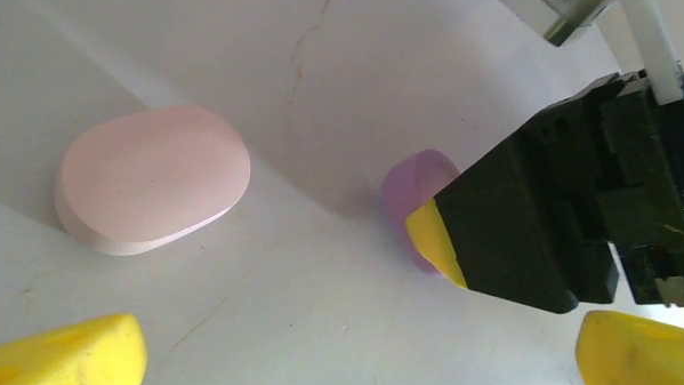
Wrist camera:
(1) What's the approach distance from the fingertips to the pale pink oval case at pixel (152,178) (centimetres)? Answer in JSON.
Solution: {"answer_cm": 4.9}
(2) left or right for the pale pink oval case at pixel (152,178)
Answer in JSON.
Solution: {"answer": "left"}
